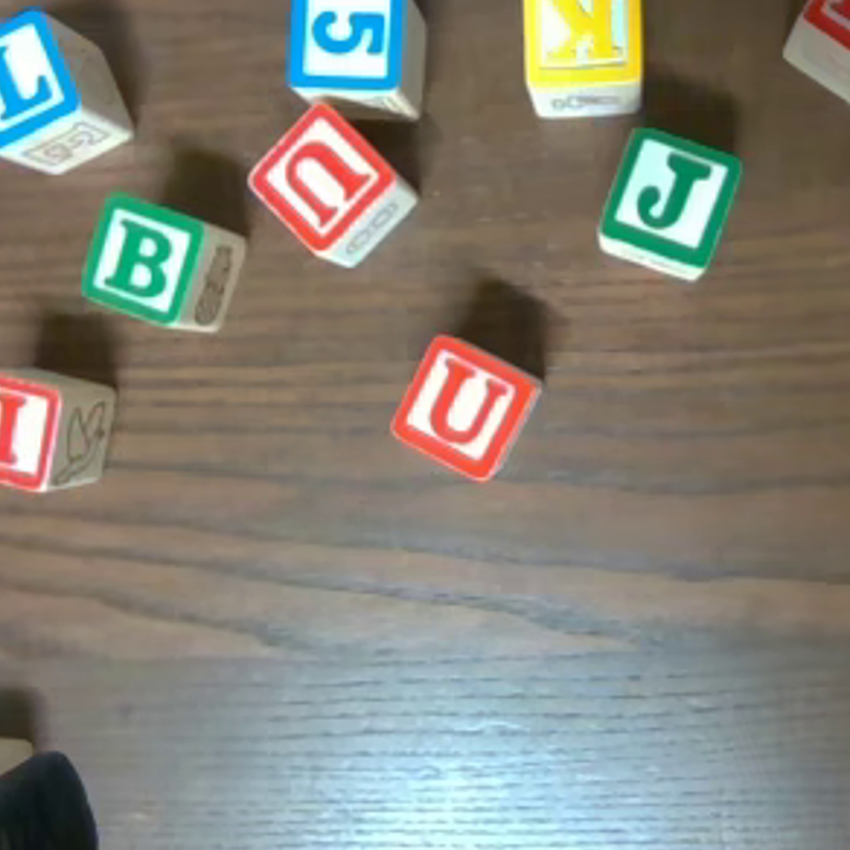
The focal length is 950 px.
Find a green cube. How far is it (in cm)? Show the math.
Position in the image: (673, 190)
Edge pixels: (647, 267), (691, 144)
Size in pixels = sqrt((691 - 647)^2 + (267 - 144)^2) = 131 px
Physical size ≈ 3.3 cm
Depth = focal length * physical size / size in pixels = 950 * 3.3 / 131 = 23.9 cm
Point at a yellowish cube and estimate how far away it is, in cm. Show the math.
Position in the image: (583, 1)
Edge pixels: (528, 40), (641, 40)
Size in pixels = 641 - 528 = 113 px
Physical size ≈ 2.9 cm
Depth = focal length * physical size / size in pixels = 950 * 2.9 / 113 = 24.4 cm
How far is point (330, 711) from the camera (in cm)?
29.5
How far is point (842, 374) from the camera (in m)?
0.272
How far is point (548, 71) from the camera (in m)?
0.243
